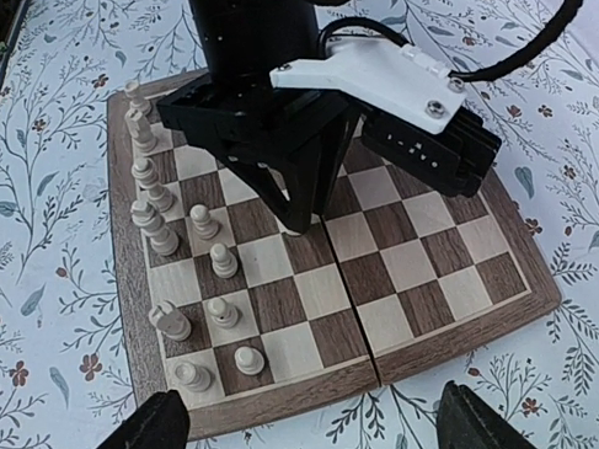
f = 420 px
Work out how far point (26, 384) is from the camera's viewpoint. In inches, please. Answer: 9.7
Can you estimate how far point (23, 229) is from point (84, 331), in inches? Answer: 4.4
How long would a straight line from point (26, 384) to point (156, 320) be, in inches? Answer: 5.2
Is the gap between the camera and point (84, 331) smaller than 5.9 inches? Answer: Nope
Find the distance between point (576, 443) and the camera. In inches, please. Answer: 8.9
Could you tell me how far apart point (576, 443) and point (530, 268) really are, in inches? Answer: 5.4
Of the two, point (156, 320) and point (23, 229), which one is farther back? Answer: point (23, 229)
